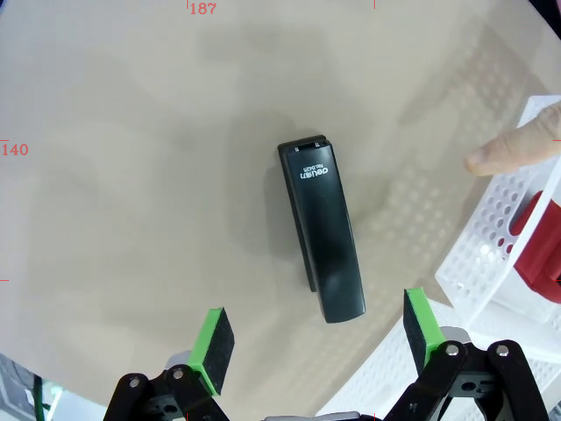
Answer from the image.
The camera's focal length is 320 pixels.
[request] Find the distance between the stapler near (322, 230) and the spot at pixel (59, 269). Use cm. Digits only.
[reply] 22.5
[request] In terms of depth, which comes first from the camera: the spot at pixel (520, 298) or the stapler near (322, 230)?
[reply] stapler near (322, 230)
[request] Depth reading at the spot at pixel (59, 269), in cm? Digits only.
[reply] 22.7
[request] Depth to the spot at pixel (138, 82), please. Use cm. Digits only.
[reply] 18.5
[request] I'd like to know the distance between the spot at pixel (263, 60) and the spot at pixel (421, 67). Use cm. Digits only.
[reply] 11.3
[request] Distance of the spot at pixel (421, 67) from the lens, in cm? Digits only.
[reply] 19.8
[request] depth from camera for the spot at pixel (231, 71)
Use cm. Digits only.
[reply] 19.0
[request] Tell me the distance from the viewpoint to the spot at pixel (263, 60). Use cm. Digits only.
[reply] 19.0
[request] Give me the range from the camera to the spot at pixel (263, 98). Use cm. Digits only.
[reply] 19.9
